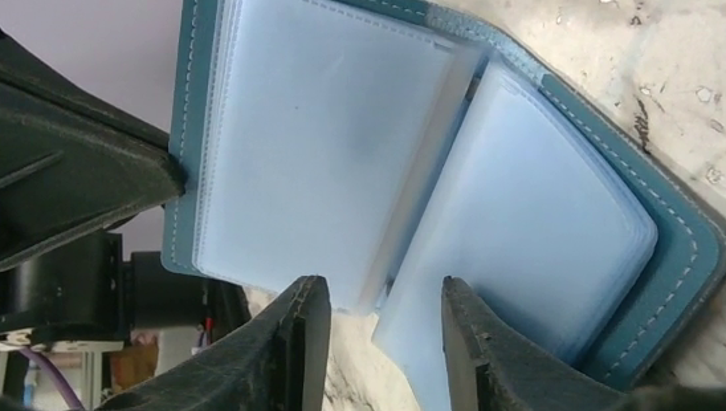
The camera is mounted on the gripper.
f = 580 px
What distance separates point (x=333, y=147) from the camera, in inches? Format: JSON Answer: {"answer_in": 6.1}
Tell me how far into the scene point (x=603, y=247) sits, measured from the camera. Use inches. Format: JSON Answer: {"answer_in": 4.0}
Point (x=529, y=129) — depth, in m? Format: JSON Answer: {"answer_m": 0.120}
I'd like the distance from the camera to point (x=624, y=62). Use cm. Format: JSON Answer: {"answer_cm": 10.7}
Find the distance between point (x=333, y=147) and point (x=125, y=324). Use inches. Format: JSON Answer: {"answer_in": 13.1}
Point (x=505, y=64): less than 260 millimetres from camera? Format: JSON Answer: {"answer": true}
